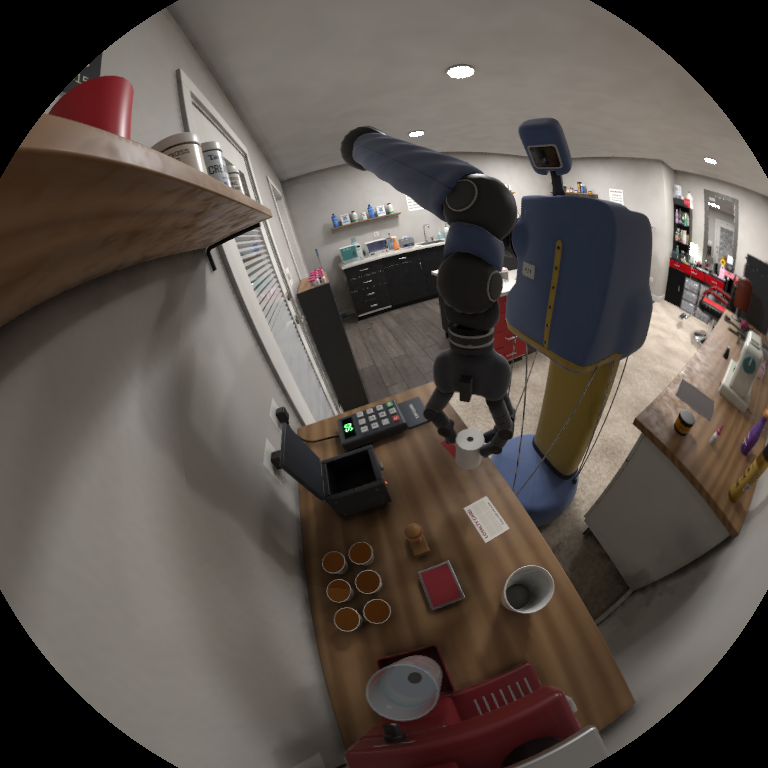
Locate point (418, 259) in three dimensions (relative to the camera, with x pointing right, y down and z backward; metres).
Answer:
(0.504, -1.820, -3.522)

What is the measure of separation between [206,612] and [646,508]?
48.78 inches

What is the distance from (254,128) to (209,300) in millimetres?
1876

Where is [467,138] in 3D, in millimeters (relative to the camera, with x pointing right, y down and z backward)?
(1135, -3338, -2325)

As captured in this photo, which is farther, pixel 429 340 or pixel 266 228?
pixel 429 340

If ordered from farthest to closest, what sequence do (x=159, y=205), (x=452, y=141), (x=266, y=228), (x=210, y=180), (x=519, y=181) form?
(x=519, y=181)
(x=452, y=141)
(x=266, y=228)
(x=210, y=180)
(x=159, y=205)

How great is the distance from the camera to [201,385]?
34.3 cm

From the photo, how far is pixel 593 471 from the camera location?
3.921ft

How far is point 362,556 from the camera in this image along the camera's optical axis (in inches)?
15.79

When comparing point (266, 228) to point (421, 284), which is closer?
point (266, 228)

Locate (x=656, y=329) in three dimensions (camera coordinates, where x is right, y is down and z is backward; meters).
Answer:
(3.544, -0.709, -2.032)

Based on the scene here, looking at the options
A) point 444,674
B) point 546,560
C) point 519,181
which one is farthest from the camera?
point 519,181

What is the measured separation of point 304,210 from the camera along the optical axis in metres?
3.179

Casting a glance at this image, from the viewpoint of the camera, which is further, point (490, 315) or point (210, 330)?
point (210, 330)

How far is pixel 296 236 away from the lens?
3310 millimetres

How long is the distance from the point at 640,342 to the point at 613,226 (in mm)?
414

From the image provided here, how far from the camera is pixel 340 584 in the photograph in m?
0.361

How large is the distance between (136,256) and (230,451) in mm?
322

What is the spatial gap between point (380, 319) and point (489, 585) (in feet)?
11.993

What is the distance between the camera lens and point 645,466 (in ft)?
1.817

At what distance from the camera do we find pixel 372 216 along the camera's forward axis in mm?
3334

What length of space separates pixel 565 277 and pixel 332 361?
1.644 meters

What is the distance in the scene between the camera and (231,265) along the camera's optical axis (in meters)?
0.547
